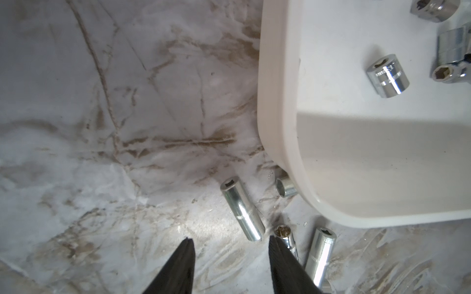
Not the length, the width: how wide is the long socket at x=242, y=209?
0.017 m
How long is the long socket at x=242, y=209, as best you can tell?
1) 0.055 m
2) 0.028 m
1
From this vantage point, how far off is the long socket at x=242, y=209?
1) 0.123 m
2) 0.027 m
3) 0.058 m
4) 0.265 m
1
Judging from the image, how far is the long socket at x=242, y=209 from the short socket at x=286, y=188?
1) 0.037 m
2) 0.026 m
1
